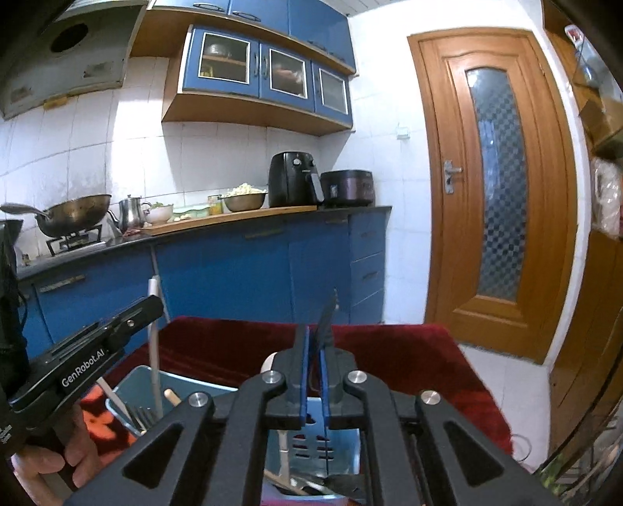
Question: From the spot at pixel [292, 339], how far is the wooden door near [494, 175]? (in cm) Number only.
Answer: 122.5

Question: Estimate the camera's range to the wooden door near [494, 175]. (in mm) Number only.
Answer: 879

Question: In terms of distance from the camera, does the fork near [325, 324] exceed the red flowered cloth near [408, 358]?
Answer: No.

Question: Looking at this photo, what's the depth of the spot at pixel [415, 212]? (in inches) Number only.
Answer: 49.2

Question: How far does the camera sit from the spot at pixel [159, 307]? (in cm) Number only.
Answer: 16.1

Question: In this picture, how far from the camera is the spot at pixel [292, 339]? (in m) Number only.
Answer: 0.404

